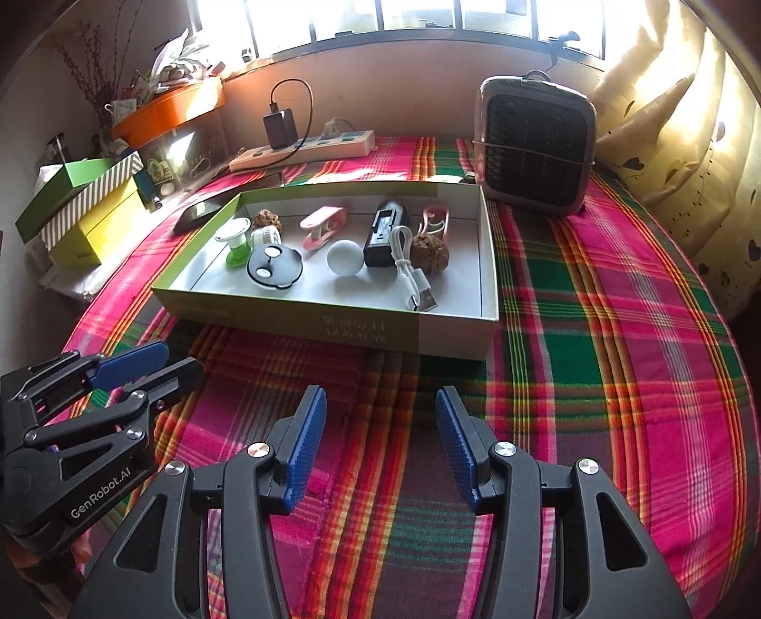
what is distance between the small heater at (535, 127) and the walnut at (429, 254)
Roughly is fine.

16 centimetres

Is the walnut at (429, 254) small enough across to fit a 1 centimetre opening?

No

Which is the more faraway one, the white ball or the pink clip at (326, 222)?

The pink clip

